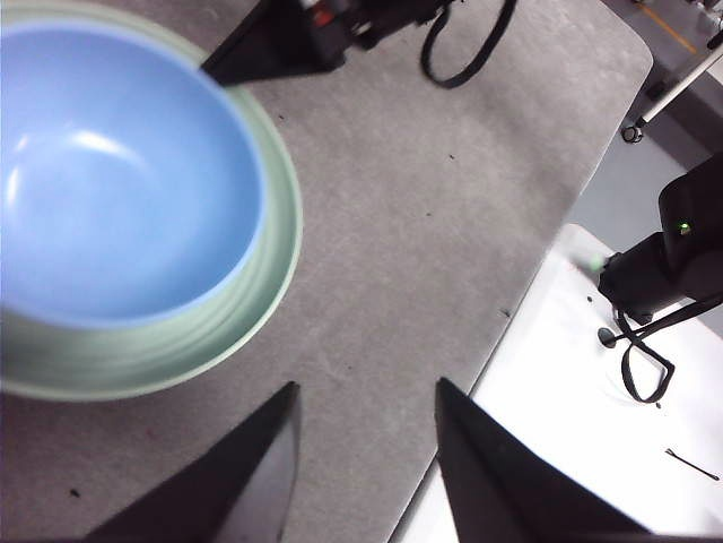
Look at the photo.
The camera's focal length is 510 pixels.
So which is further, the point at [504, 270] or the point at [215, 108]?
point at [504, 270]

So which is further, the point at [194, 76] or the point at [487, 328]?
point at [487, 328]

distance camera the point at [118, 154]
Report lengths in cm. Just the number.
29.0

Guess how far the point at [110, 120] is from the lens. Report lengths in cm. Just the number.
28.2

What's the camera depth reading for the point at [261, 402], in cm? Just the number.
31.4

